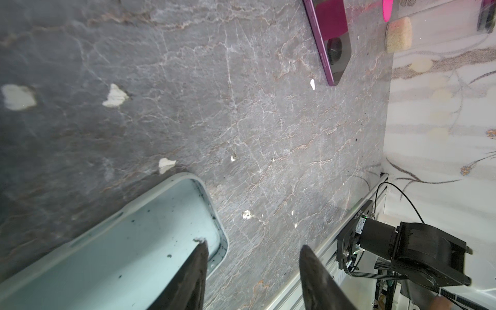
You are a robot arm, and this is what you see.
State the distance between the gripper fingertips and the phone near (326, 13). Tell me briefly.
Close to 23.2cm.
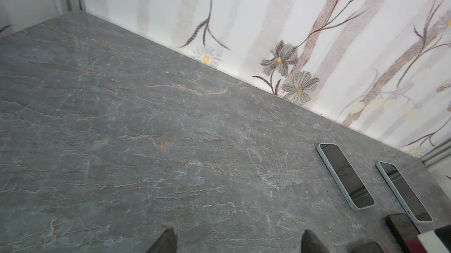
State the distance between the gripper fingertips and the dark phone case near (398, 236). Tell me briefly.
Close to 43.0cm.
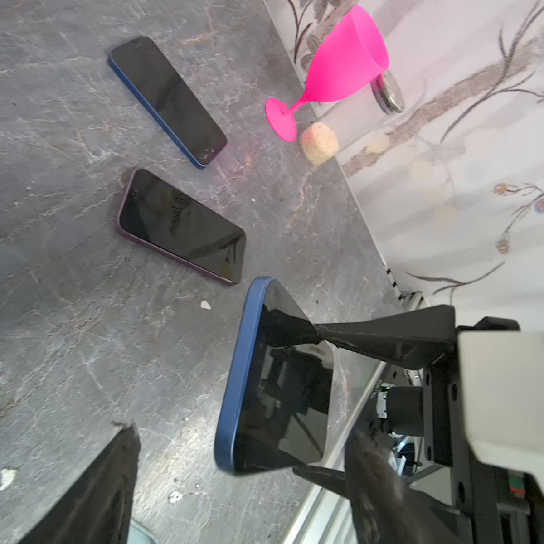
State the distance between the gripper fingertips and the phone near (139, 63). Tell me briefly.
Close to 38.0cm.
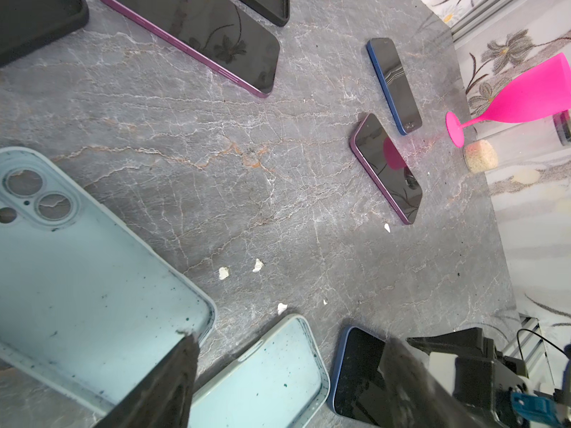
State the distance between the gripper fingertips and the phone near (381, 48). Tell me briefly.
Close to 42.7cm.
